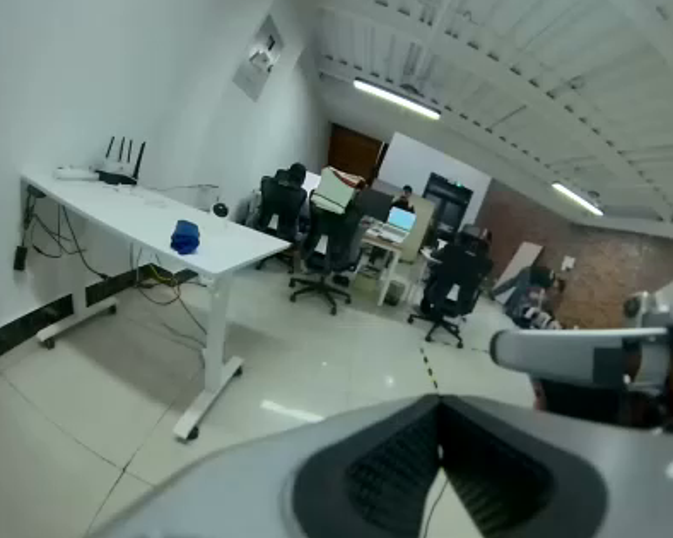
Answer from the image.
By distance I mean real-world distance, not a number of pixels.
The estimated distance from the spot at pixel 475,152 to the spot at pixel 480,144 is 0.24 m.
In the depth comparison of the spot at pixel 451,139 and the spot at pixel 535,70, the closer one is the spot at pixel 535,70.
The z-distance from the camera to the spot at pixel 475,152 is 3.65 m.
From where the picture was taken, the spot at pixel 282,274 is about 3.00 m away.
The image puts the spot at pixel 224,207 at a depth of 1.01 m.
